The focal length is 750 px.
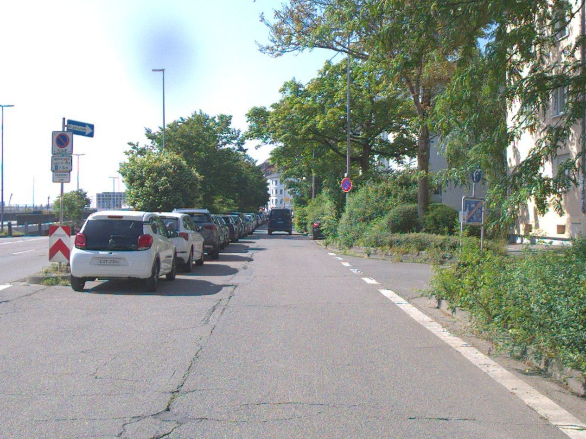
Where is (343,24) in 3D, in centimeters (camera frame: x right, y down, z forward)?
(71, -262, 1052)

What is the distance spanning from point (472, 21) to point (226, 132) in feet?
147

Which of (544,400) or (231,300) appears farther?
(231,300)

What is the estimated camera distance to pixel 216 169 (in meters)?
51.0

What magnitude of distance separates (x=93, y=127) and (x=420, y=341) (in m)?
10.7

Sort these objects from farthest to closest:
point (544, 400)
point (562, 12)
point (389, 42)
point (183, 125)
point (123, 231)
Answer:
point (183, 125) > point (123, 231) > point (389, 42) > point (562, 12) > point (544, 400)

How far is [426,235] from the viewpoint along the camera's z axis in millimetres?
25480

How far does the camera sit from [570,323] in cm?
701

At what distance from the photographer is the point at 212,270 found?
20046mm

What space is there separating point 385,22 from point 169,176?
76.7 feet

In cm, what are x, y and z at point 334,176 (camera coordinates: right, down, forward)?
(191, -193, 3484)

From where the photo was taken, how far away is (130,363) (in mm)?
7621

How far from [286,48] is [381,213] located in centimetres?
763

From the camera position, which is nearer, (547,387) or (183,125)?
(547,387)

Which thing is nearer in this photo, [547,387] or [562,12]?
[547,387]

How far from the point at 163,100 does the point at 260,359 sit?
137 feet

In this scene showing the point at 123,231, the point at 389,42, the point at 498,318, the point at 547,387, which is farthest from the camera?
the point at 123,231

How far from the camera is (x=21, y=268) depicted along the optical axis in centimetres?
2018

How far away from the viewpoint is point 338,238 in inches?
1252

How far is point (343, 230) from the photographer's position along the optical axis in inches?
1238

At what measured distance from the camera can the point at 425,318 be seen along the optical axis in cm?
1098

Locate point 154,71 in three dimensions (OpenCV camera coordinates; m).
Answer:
(-8.82, -8.98, 47.65)

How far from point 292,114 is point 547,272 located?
93.5 ft
